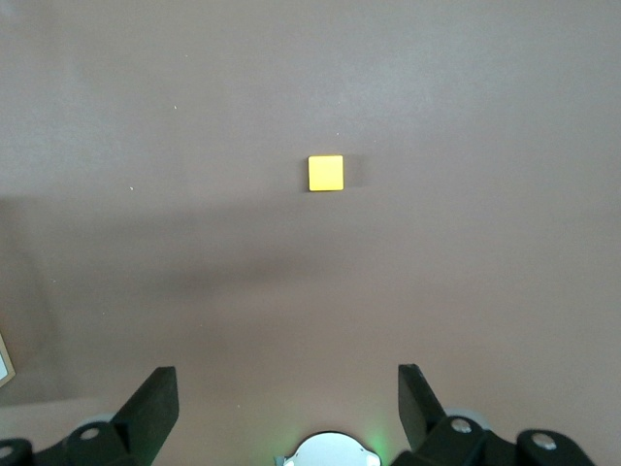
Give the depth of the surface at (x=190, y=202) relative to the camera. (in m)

0.616

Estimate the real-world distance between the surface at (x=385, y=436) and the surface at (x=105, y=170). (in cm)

69.4

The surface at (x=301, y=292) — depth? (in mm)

648

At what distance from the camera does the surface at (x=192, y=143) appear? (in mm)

592

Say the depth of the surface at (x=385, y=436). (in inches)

28.1

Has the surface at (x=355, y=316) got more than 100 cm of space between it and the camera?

no

